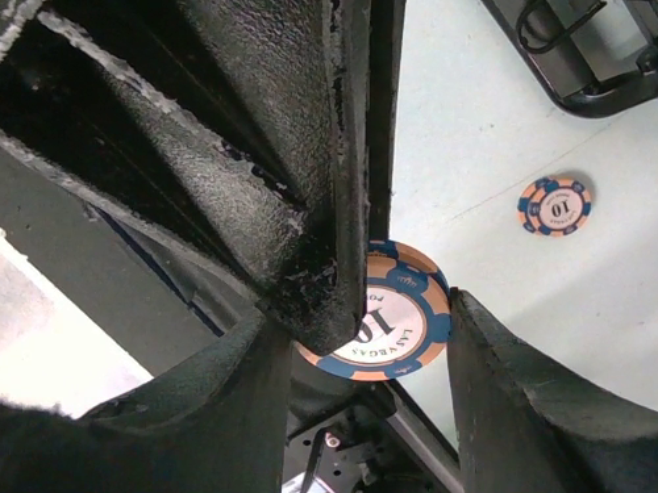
Where along the depth axis is the spot at (282, 349), counting from the camera? Give it in inches. Roughly is fine. Spell it out.
Answer: four inches
Now find how far the spot at (282, 349) is from the spot at (590, 250). Give it in inches. Roughly is fine. Spell it out.
Answer: thirteen inches
How far is the spot at (536, 72) from the spot at (302, 150)? Give it in inches. Roughly is fine. Spell it out.
Answer: ten inches
